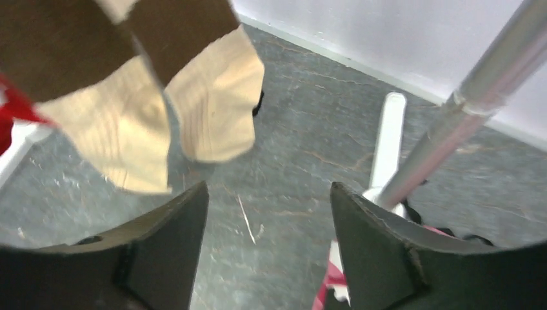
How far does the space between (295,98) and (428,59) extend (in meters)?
0.213

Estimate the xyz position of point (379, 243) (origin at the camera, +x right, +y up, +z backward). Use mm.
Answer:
(29, -24, -76)

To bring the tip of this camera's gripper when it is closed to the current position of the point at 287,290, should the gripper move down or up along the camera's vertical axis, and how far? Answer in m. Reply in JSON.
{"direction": "down", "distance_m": 0.150}

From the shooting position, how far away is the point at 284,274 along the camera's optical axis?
1.153ft

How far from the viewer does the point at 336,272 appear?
0.299 m

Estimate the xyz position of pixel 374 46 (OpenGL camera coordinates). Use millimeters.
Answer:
(170, 182, -461)

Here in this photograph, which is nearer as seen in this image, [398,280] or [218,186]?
[398,280]

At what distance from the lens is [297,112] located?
450 millimetres

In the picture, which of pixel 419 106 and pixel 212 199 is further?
pixel 419 106

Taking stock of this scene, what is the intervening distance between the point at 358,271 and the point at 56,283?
0.267 ft

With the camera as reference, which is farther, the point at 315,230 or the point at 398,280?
the point at 315,230

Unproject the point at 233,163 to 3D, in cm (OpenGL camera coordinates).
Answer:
(-5.8, -1.1, -41.6)

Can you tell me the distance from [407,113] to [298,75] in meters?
0.187

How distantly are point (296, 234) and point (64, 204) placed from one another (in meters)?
0.335

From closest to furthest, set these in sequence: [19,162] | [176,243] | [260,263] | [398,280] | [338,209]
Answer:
1. [398,280]
2. [176,243]
3. [338,209]
4. [260,263]
5. [19,162]

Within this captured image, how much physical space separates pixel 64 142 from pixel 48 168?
0.045 meters

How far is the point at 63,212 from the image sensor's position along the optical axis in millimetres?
394

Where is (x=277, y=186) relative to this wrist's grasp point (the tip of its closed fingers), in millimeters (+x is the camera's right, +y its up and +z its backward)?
(9, -27, -250)

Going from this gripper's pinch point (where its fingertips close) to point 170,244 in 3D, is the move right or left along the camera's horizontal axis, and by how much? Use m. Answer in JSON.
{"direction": "left", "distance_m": 0.030}

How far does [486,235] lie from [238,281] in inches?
12.96

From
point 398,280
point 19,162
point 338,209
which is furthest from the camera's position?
point 19,162

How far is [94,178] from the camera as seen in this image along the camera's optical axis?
1.357 ft

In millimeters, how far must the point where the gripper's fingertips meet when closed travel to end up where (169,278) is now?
74

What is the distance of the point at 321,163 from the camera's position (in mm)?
412

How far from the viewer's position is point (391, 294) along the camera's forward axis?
0.068 meters

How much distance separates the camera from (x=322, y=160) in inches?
16.29

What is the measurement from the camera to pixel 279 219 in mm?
381
